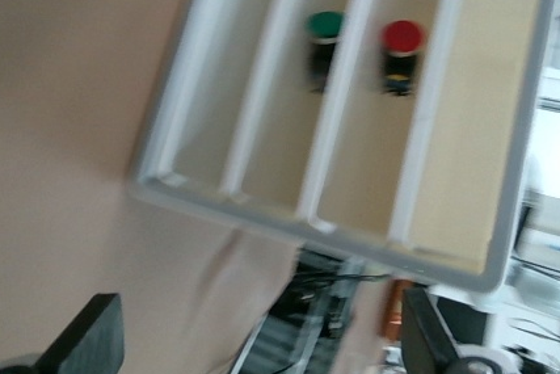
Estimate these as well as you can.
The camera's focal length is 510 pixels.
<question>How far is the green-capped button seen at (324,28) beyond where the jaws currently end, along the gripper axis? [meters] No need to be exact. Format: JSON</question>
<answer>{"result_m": 0.31}</answer>
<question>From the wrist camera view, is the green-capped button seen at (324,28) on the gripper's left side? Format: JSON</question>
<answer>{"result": false}</answer>
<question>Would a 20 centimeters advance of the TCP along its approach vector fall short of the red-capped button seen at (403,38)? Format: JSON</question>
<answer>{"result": true}</answer>
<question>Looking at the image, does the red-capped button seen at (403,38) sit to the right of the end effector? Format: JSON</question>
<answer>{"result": true}</answer>
